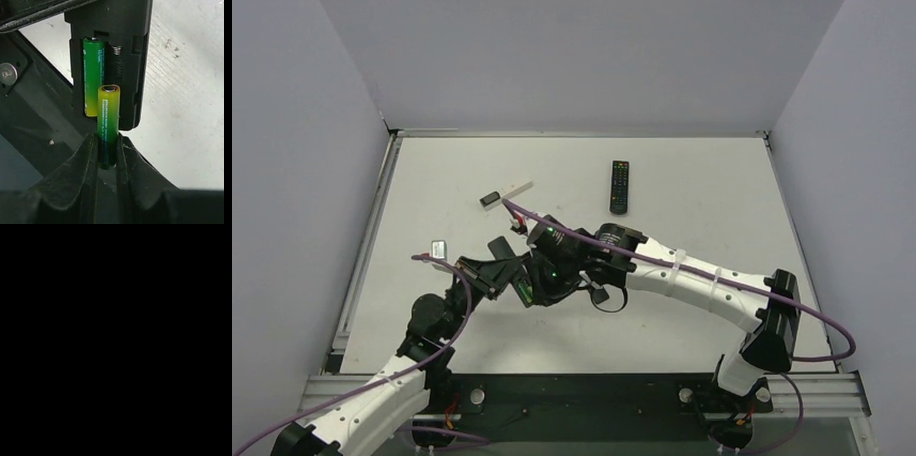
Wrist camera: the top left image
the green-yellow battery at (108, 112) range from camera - 0.13 meters
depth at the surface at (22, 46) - 0.36 meters
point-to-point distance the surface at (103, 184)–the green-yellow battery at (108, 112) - 0.28 meters
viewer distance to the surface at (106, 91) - 0.13 meters
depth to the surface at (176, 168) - 0.35 meters
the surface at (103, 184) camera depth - 0.39 meters
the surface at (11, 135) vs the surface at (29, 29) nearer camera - the surface at (29, 29)
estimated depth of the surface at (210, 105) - 0.31 meters
